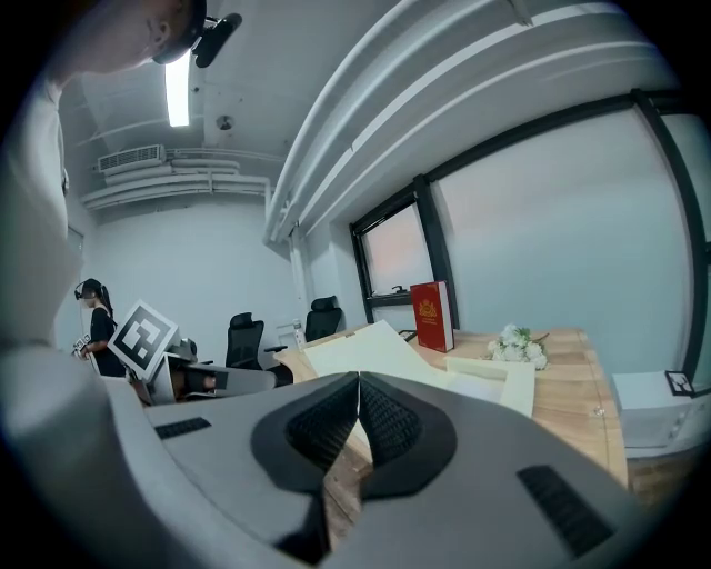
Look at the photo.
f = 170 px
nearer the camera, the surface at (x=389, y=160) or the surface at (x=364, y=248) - the surface at (x=389, y=160)
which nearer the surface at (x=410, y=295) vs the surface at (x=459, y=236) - the surface at (x=459, y=236)
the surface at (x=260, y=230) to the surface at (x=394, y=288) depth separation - 0.64 meters
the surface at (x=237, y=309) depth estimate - 1.89 meters
